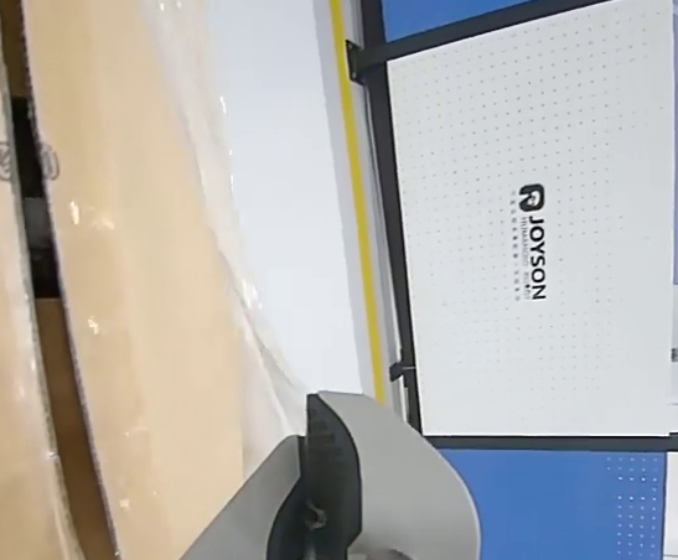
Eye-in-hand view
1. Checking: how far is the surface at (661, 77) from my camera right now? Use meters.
Approximately 1.607 m.
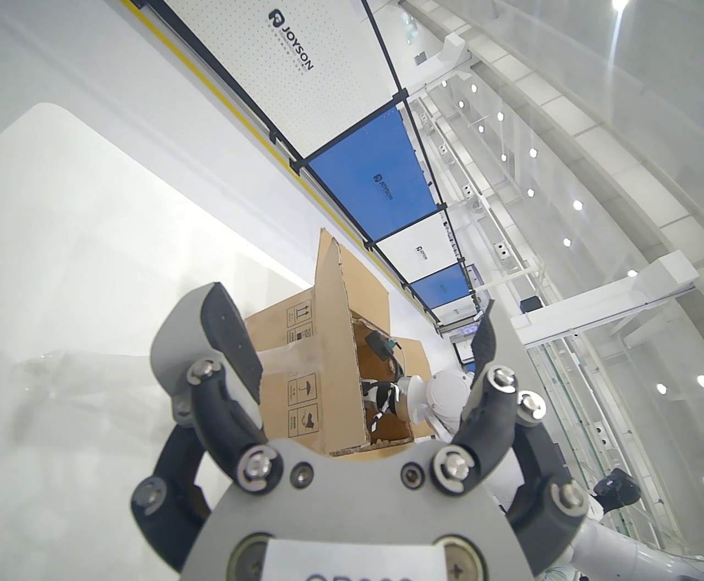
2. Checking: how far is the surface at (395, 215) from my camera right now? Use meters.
Approximately 3.201 m.
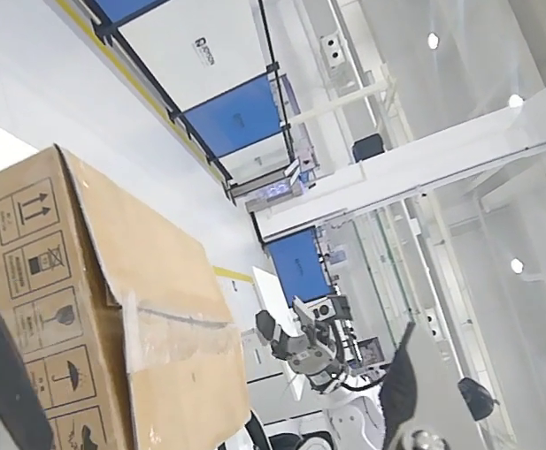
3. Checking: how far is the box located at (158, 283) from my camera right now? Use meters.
Approximately 0.346 m.
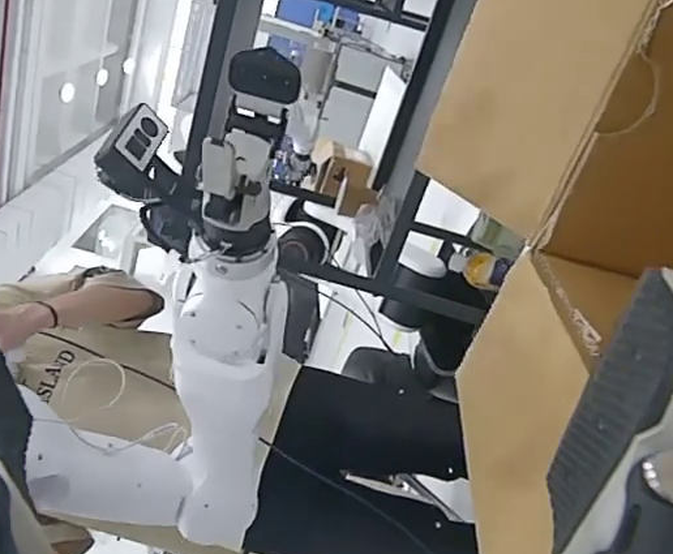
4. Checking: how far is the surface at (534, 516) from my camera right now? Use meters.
Approximately 0.318 m.
